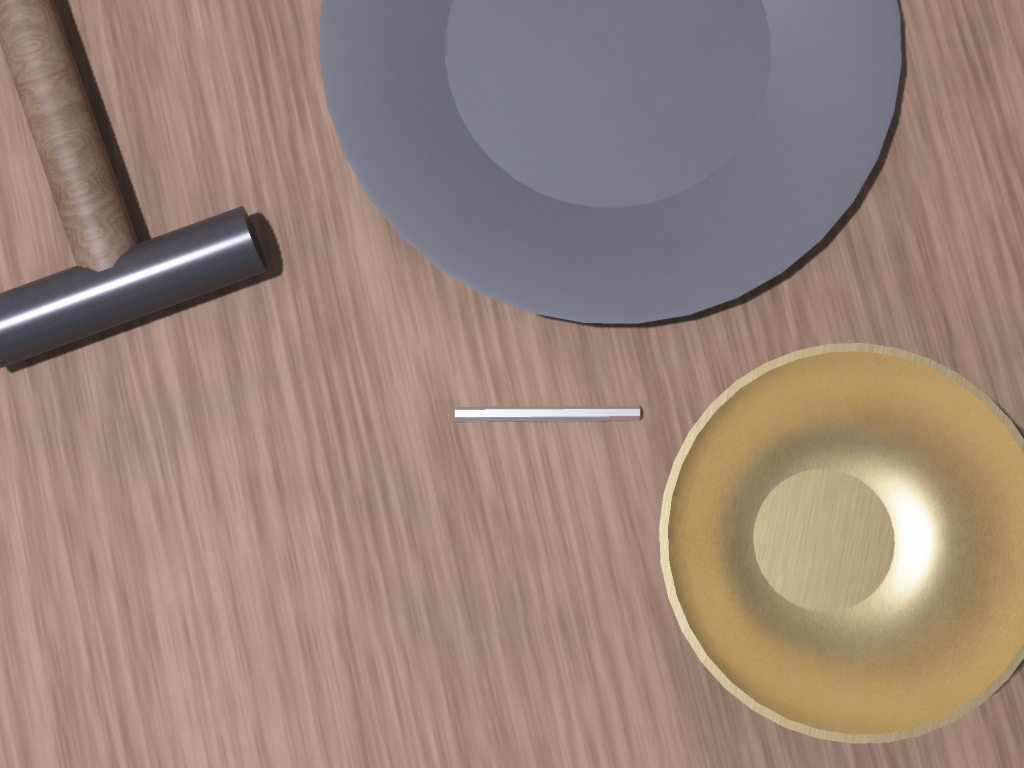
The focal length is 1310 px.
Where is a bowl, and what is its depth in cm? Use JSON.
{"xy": [850, 543], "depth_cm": 50.4}
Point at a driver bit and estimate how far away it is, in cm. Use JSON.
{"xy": [547, 413], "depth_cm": 50.8}
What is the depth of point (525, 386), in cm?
51.4
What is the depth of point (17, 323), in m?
0.49
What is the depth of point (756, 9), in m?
0.53
